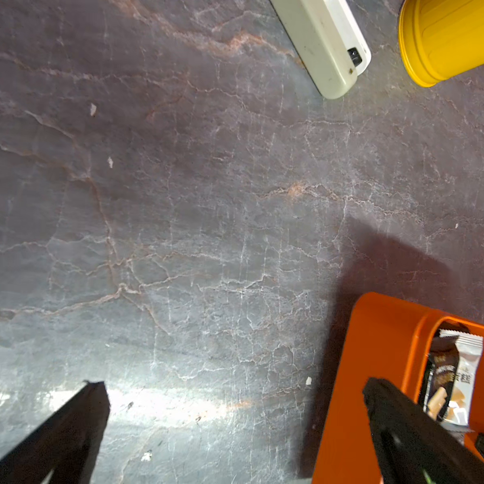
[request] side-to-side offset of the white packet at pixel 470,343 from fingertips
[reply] right by 22.2 centimetres
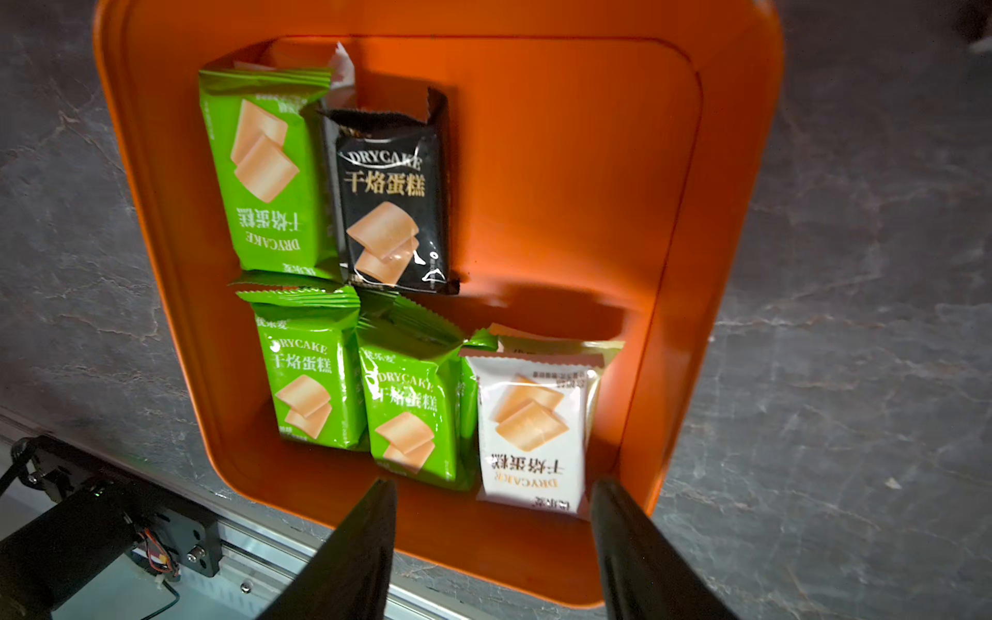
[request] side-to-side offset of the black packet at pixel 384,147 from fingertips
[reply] left by 4.1 centimetres
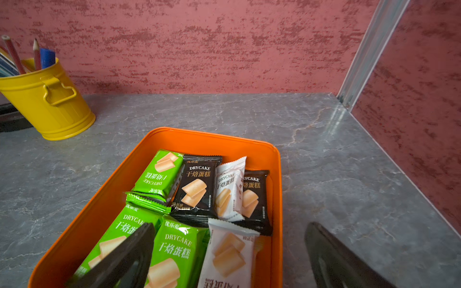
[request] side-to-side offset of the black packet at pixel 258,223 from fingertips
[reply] right by 3.5 centimetres
